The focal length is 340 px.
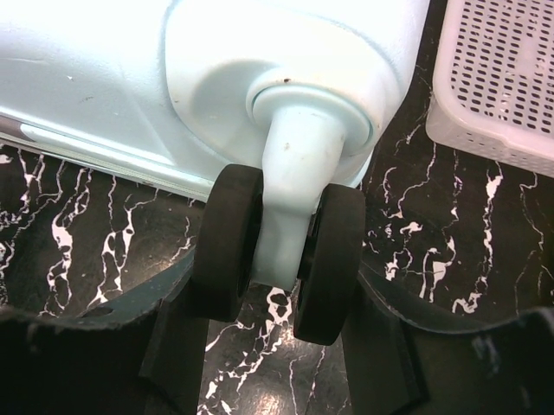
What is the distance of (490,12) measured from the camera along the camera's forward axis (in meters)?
0.39

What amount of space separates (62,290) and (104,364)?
12.31 inches

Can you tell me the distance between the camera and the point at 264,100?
0.12m

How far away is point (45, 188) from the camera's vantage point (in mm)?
332

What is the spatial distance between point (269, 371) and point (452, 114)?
10.41 inches

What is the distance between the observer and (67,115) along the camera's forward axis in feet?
0.58

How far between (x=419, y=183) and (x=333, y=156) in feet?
0.87

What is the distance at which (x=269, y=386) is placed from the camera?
305mm

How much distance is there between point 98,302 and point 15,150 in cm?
17.7

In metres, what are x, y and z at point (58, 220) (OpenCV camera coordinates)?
(-0.216, 0.009, 0.326)

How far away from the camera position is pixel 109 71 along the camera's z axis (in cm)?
13.9

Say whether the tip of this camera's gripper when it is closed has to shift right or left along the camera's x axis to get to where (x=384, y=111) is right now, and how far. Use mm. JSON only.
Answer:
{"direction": "right", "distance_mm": 38}

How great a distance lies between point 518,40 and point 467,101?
110mm

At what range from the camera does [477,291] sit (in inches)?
12.99

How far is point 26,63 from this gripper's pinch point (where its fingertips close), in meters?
0.14

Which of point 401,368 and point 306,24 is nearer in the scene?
point 401,368

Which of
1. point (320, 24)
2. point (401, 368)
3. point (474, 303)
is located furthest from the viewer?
point (474, 303)

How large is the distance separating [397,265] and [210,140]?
24.6 cm

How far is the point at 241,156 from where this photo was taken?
157mm

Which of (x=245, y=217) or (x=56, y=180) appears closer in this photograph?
(x=245, y=217)

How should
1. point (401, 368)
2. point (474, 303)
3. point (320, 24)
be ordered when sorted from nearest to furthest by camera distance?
1. point (401, 368)
2. point (320, 24)
3. point (474, 303)

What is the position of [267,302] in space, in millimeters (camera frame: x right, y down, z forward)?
(-13, 86, 320)

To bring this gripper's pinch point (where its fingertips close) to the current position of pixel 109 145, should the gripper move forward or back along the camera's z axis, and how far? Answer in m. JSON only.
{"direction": "forward", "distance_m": 0.036}

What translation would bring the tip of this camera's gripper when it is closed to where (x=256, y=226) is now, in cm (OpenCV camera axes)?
(-0.6, -1.4, -3.2)

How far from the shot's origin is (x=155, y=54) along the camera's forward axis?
12.7 centimetres

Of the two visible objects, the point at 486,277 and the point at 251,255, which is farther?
the point at 486,277

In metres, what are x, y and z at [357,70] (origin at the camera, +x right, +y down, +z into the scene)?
(0.025, -0.046, 0.109)
